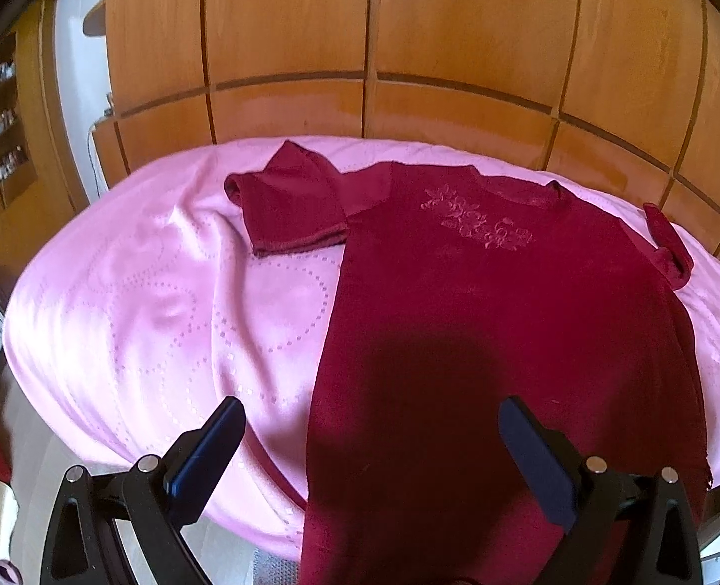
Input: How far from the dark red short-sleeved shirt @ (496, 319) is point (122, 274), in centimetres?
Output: 37.9
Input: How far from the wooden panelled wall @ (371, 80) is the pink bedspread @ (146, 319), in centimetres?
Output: 57.2
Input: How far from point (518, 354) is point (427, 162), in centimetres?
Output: 36.4
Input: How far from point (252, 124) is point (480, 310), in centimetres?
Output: 65.6
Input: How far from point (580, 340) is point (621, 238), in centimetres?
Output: 27.4
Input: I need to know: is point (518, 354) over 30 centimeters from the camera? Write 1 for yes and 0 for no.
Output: 0
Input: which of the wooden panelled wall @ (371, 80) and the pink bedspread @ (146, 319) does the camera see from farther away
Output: wooden panelled wall
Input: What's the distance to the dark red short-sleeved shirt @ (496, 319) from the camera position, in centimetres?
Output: 22.6
